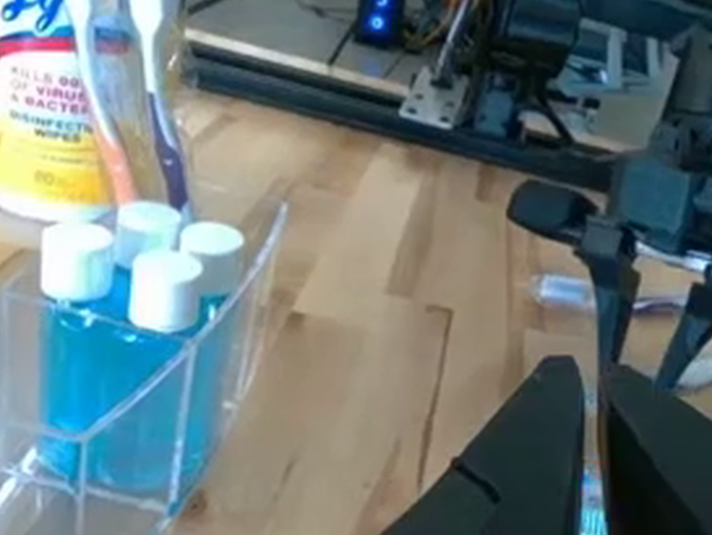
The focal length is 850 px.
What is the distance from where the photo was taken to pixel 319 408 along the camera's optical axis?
41.3 centimetres

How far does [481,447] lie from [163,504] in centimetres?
28.7

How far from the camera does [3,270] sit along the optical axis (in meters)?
0.471

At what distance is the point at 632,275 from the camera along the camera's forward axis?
0.459 meters

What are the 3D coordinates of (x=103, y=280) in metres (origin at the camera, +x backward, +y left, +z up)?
(-0.321, 0.087, -0.004)

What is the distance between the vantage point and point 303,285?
511mm

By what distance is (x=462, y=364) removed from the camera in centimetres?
46.5

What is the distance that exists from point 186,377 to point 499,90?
50.0 cm

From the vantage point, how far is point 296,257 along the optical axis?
53.8cm

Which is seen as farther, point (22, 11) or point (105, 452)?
point (22, 11)

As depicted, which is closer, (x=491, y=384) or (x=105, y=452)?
(x=105, y=452)

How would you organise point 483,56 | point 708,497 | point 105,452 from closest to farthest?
point 708,497
point 105,452
point 483,56

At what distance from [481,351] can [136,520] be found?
8.37 inches

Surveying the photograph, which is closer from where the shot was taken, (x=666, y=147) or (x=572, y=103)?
(x=666, y=147)

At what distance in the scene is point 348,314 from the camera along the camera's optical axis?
489 mm

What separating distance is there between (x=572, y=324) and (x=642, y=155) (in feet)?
0.498

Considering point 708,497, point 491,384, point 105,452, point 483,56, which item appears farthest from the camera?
point 483,56

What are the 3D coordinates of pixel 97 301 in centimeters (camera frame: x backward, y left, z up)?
(-32.3, 9.0, -1.2)

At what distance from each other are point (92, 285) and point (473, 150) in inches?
19.11

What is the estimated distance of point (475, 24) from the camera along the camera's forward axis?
72.7 cm

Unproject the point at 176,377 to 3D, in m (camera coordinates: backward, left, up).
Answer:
(-0.318, 0.062, -0.039)

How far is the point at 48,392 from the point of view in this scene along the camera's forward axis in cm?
32.8

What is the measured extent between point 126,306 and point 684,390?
319 millimetres
